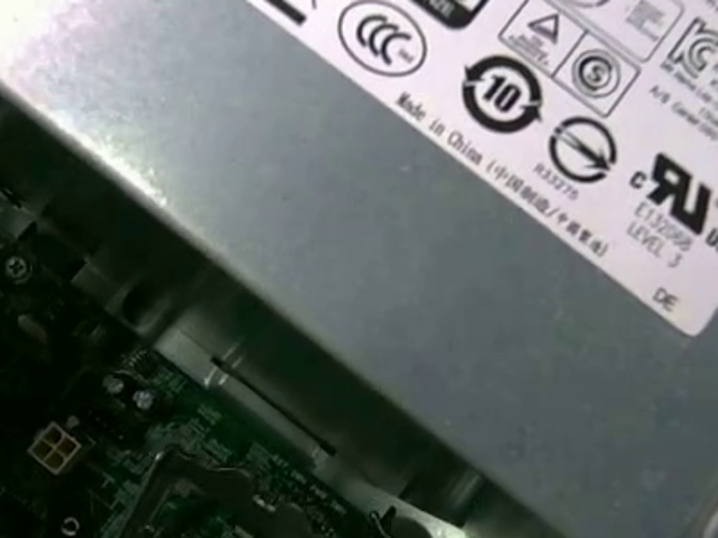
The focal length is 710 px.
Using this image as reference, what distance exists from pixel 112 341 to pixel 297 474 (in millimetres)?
62

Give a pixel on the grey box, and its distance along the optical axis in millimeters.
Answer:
(429, 325), 57 millimeters

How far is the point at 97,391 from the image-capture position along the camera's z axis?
0.19 meters

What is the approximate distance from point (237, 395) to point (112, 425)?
0.04 metres

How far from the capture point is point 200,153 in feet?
0.19

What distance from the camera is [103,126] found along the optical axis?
0.06 m

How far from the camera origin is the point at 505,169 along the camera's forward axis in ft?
0.20

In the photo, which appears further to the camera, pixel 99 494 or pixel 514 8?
pixel 99 494

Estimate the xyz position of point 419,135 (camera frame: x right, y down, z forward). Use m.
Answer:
(0.005, -0.011, 0.061)

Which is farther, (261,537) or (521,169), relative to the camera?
(261,537)

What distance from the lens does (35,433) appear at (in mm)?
181

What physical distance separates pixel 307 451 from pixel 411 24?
0.499 ft

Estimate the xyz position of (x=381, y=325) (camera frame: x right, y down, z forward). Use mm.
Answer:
(2, 5, 57)

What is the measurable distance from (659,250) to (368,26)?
31 mm

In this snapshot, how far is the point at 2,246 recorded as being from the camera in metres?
0.19

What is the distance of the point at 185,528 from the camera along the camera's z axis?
182mm

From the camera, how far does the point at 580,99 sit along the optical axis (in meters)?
0.06
